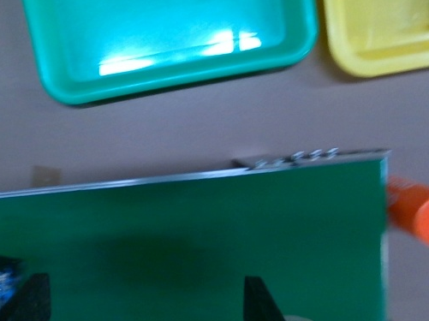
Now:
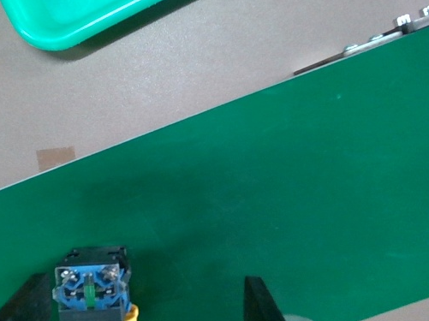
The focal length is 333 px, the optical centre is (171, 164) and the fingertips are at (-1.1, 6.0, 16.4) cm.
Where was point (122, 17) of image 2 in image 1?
[122, 93]
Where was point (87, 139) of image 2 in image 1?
[73, 166]
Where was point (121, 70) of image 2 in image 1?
[110, 125]
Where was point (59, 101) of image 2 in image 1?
[59, 134]
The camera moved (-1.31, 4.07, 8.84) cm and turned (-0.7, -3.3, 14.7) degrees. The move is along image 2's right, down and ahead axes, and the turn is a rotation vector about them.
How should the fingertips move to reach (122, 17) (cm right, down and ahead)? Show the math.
Match in image 1: (122, 93)
Lens distortion: small
Corrected for the turn = (122, 93) rotated by (0.7, 3.3, -14.7) degrees = (124, 102)
Disparity in y = 102 − 17 = 85 px
Pixels from centre = 102 − 164 = -62 px
Depth = (focal length × move down − pixels from centre × move ahead) ÷ disparity = (333 × 4.07 − (-62) × 8.84) ÷ 85 = (1355.31 − (-548.08)) ÷ 85 = 1903.39 ÷ 85 = 22.4 cm
Right of the camera = (x − centre x) × depth ÷ focal length = (122 − 171) × 22.4 ÷ 333 = -3.3 cm
Down from the camera = (y − centre y) × depth ÷ focal length = (17 − 164) × 22.4 ÷ 333 = -9.9 cm
Offset = (right, down, depth) − fingertips = (-3.3, -9.9, 22.4) − (-1.1, 6.0, 16.4) = (-2.2, -15.9, 6.0) cm
Between the fingers? no
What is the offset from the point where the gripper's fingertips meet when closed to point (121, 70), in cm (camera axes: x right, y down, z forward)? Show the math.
Match in image 1: (110, 125)
Lens distortion: small
Corrected for the turn = (110, 125) rotated by (0.7, 3.3, -14.7) degrees = (121, 136)
Disparity in y = 136 − 70 = 66 px
Pixels from centre = 136 − 164 = -28 px
Depth = (focal length × move down − pixels from centre × move ahead) ÷ disparity = (333 × 4.07 − (-28) × 8.84) ÷ 66 = (1355.31 − (-247.52)) ÷ 66 = 1602.83 ÷ 66 = 24.3 cm
Right of the camera = (x − centre x) × depth ÷ focal length = (121 − 171) × 24.3 ÷ 333 = -3.6 cm
Down from the camera = (y − centre y) × depth ÷ focal length = (70 − 164) × 24.3 ÷ 333 = -6.9 cm
Offset = (right, down, depth) − fingertips = (-3.6, -6.9, 24.3) − (-1.1, 6.0, 16.4) = (-2.5, -12.9, 7.9) cm
Between the fingers? no
